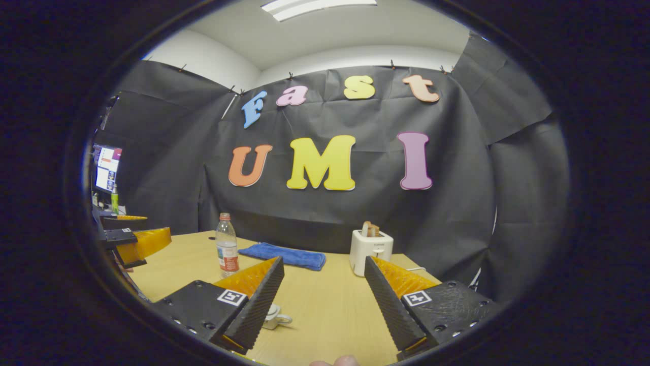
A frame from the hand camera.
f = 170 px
Estimate how far from the lens point <439, 90> is. No need to be exact.
64 centimetres.
Estimate how far from the lens point <242, 294> is. No need to be exact.
7 centimetres.
Estimate how far from the lens point <390, 116> is. No need to be exact.
73 centimetres.
Estimate how far from the lens point <304, 129> is. No need to be exact.
87 centimetres.
Estimate how far from the lens point <365, 131> is. No need to be exact.
75 centimetres.
Estimate how far from the lens point <217, 168> is. No need to be exact.
96 centimetres.
How far does the camera sit from point <259, 235>? No need to be exact.
79 centimetres.
